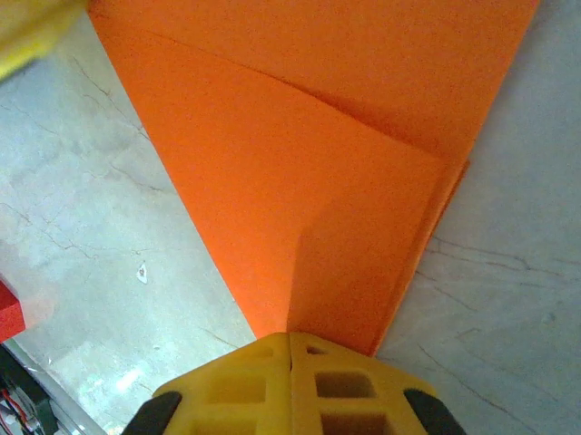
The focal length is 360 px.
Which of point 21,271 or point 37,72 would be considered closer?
point 37,72

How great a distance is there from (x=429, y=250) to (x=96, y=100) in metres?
0.099

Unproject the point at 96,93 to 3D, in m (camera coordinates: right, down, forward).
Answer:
(-0.055, -0.036, 0.102)

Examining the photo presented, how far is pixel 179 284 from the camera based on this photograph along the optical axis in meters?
0.114

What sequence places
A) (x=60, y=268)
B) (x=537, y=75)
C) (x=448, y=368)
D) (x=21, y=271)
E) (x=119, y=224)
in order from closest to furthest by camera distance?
(x=537, y=75), (x=448, y=368), (x=119, y=224), (x=60, y=268), (x=21, y=271)

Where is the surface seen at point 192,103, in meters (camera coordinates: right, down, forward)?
(-0.021, -0.026, 0.081)

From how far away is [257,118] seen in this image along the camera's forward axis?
0.072 m

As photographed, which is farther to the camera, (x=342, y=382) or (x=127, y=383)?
(x=127, y=383)

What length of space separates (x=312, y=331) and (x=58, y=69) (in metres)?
0.108

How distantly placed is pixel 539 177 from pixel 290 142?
0.136 ft

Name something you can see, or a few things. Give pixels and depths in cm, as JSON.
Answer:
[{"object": "paper", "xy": [300, 181], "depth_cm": 7.1}]

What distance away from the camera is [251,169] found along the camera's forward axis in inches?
3.05

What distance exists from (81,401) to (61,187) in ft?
0.583

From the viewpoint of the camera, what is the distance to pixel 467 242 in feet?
0.193

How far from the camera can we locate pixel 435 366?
0.234 ft

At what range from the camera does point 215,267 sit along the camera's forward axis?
3.95 inches

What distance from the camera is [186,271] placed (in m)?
0.109

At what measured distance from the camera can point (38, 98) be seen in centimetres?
12.2
